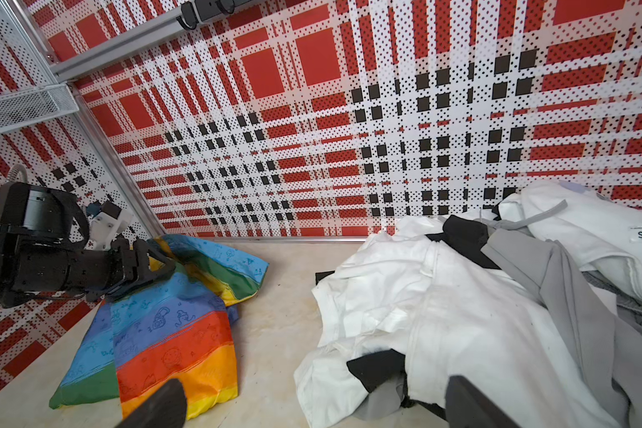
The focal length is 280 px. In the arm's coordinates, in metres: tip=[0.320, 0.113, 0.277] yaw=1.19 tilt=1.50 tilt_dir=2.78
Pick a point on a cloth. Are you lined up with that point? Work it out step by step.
Cloth: at (618, 239)
Going straight down, the gripper lands: below the image
Error right in the image: about 0.340 m
Error up in the image: about 0.230 m
Image right, in the arm's axes = (cos(yaw), sin(yaw)) = (cos(1.19), sin(1.19)) = (0.372, 0.928)
Image up, in the arm's axes = (-sin(yaw), cos(yaw)) = (-0.928, 0.372)
Move = error right * image right + error up * image up = 0.340 * (0.372, 0.928) + 0.230 * (-0.928, 0.372) = (-0.087, 0.401) m
Goal = tip + move = (0.320, 0.113) + (-0.087, 0.401) = (0.233, 0.514) m
Length of the move = sqrt((-0.087)^2 + 0.401^2) = 0.410 m
Lined up (within 0.02 m)? 0.410 >= 0.02, so no
